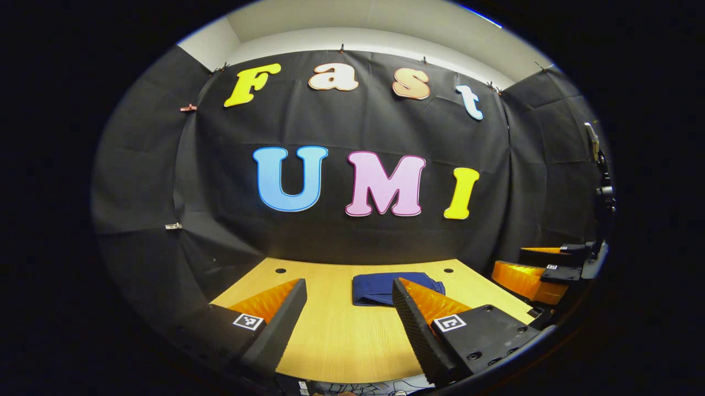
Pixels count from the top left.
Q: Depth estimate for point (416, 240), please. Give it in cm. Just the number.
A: 85.3
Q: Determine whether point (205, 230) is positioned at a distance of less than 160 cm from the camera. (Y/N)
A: Y.
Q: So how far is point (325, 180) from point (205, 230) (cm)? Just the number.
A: 73.1
